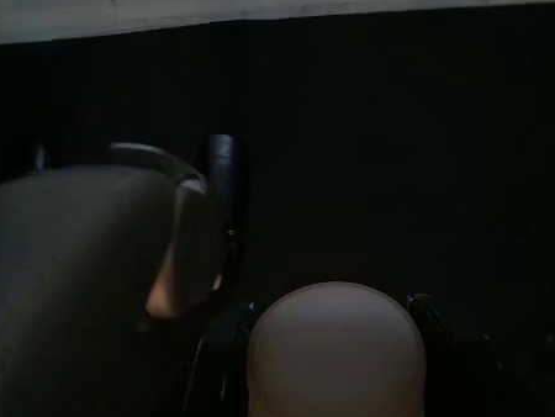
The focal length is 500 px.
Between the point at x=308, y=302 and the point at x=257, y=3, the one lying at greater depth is the point at x=257, y=3.
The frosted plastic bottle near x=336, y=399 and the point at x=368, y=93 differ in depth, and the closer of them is the frosted plastic bottle near x=336, y=399.
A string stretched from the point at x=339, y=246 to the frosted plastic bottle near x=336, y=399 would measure 552 mm.
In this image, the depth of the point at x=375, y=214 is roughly 625 mm.
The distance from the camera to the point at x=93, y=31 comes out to 608 mm.
